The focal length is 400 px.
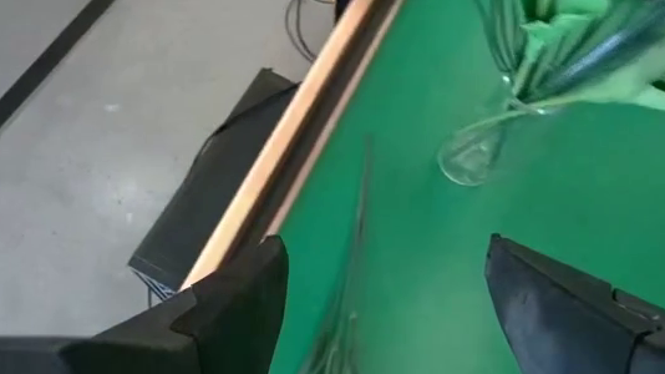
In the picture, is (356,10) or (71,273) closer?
(356,10)

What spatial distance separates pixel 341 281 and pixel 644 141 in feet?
1.127

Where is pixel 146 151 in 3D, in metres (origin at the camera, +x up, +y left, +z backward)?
(0.112, 0.581, -1.289)

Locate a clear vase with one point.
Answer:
(481, 153)

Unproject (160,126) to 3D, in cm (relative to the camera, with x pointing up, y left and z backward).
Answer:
(19.4, 55.0, -131.5)

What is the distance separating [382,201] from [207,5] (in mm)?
1354

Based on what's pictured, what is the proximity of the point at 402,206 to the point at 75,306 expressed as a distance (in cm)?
114.6

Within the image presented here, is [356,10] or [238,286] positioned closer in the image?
[238,286]

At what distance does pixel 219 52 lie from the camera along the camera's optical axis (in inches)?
54.88

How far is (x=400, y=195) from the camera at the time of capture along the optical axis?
0.378 m

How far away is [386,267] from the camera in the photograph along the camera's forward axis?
35.9 cm

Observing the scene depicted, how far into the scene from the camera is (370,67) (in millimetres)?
417

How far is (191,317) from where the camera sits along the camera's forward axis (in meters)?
0.064

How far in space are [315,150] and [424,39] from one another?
0.173 m

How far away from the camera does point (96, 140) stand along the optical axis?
1.299 meters

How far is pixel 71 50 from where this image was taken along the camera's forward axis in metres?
1.393

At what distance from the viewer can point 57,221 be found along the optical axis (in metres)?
1.223

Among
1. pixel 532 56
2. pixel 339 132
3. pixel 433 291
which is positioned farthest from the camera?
pixel 339 132
